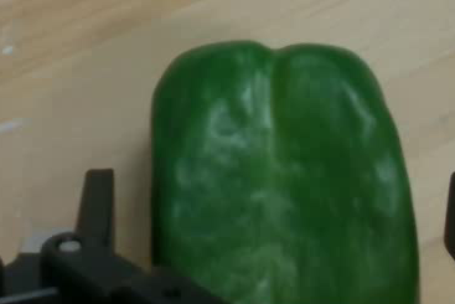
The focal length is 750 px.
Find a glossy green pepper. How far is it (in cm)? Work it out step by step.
Pixel: (282, 206)
Edges: (153, 179), (406, 171)
Size in the image = √((406 - 153)² + (179 - 171)²) = 253 px
True size ≈ 5.8 cm
Depth = focal length · true size / size in the image = 750 · 5.8 / 253 = 17.2 cm
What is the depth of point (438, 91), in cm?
24.3
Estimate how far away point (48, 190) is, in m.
0.23
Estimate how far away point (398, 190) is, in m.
0.17
